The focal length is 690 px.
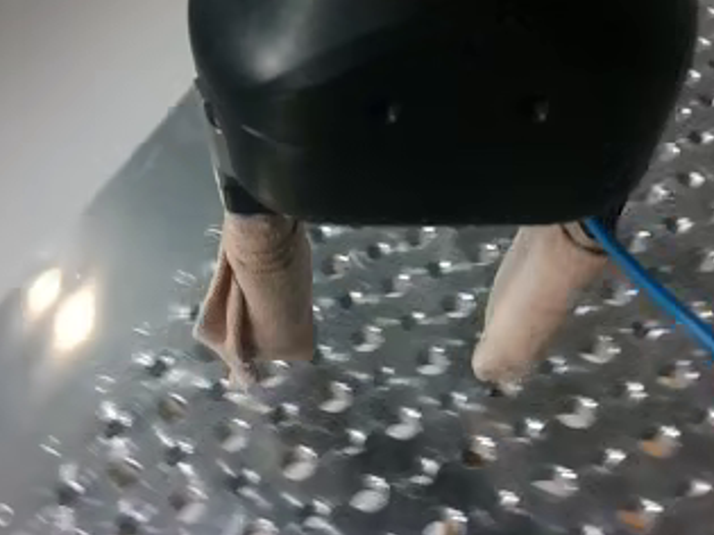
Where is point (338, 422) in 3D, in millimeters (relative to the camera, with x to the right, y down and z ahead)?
(-5, 41, 179)

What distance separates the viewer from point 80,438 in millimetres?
183

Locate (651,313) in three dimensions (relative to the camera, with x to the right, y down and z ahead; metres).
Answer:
(0.081, 0.013, 0.189)

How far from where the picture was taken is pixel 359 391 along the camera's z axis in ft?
0.60

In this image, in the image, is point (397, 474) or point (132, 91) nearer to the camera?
point (397, 474)

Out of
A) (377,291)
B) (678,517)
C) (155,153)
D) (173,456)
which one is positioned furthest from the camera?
(155,153)

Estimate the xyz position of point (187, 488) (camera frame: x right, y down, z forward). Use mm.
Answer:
(-43, 55, 172)

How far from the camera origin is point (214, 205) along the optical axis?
0.23 m

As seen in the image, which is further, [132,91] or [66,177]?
[132,91]

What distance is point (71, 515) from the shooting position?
171 mm

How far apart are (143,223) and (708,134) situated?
0.19m

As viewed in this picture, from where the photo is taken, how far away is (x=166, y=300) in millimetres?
209

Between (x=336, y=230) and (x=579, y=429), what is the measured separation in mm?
94

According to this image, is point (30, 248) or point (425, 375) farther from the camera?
point (30, 248)

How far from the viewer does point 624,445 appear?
16.7 cm

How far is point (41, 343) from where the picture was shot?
0.20 metres

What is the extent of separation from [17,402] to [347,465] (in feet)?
0.31

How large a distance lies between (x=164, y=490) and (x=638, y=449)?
0.12 metres

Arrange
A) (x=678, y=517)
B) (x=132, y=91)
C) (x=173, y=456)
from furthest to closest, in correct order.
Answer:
(x=132, y=91)
(x=173, y=456)
(x=678, y=517)

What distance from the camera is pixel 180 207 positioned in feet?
0.76

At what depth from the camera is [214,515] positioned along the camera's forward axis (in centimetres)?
16.7

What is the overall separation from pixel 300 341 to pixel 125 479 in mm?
67

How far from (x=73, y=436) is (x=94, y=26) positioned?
0.653 ft
